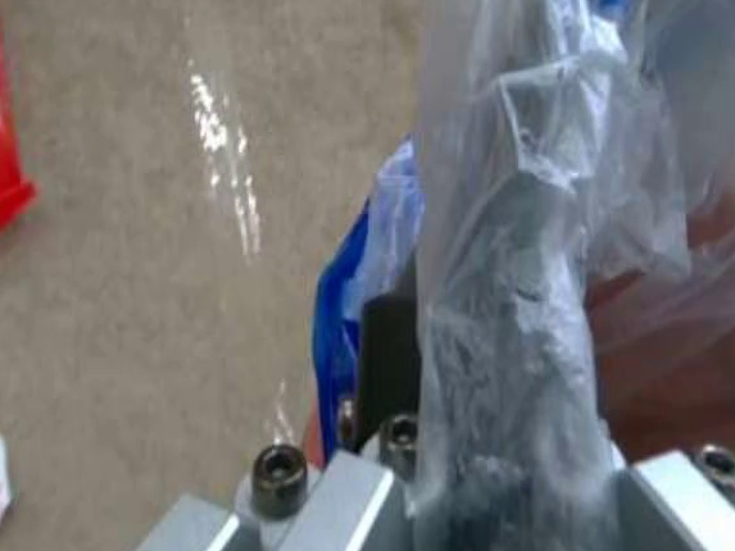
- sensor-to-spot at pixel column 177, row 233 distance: 53.2 cm
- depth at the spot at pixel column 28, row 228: 49.4 cm
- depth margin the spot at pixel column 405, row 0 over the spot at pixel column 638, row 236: 58.5 cm
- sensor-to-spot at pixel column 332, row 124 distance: 62.8 cm
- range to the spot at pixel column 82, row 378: 46.5 cm
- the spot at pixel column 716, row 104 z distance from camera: 14.2 cm
